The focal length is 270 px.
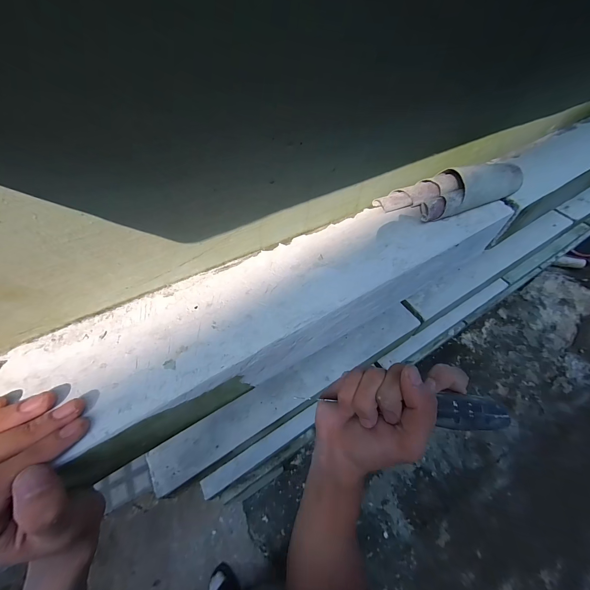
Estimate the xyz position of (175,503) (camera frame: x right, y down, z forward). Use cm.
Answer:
(-54.1, 94.5, 122.7)

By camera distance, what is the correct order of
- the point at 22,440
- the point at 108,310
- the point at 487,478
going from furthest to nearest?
the point at 487,478 > the point at 108,310 > the point at 22,440

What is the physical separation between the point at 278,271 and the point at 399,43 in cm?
69.9

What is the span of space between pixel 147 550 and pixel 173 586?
6.86 inches

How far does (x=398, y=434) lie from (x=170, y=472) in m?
0.355

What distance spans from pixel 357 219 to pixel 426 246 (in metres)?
0.077

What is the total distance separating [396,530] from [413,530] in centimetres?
7.6

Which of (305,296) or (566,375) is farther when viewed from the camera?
(566,375)

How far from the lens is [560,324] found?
1.785 meters

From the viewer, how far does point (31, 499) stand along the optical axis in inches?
5.79

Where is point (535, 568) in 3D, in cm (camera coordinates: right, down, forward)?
(98.9, 112.2, 111.3)

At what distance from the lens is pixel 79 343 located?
20.6cm

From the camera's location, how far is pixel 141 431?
192mm

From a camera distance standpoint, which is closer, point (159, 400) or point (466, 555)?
point (159, 400)

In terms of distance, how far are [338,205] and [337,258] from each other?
0.058 meters

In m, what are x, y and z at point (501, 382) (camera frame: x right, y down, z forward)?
(1.210, 0.510, 1.589)

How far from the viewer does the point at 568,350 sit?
5.603 ft

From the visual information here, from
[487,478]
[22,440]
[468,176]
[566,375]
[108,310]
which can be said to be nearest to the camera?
[22,440]

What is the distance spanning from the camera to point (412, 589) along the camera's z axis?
1077mm

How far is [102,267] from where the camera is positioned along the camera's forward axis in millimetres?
192

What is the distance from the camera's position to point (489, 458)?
1.377 m

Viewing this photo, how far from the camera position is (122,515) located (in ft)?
3.941

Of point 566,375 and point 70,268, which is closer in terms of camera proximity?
point 70,268
